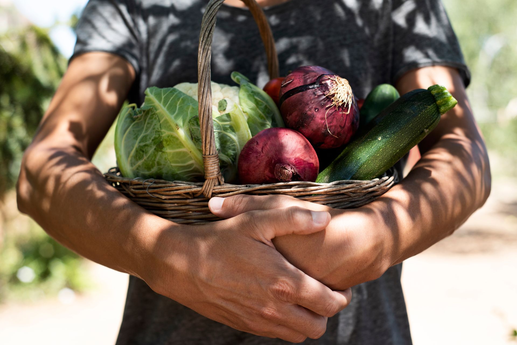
Tell me the distance from the viewpoint to the cauliflower.
61.8 centimetres
Tell me the distance from the viewpoint to the red onion at [319, 106].
56.4 centimetres
Tell me the distance from the viewpoint to the spot at [385, 289].
74.0 centimetres
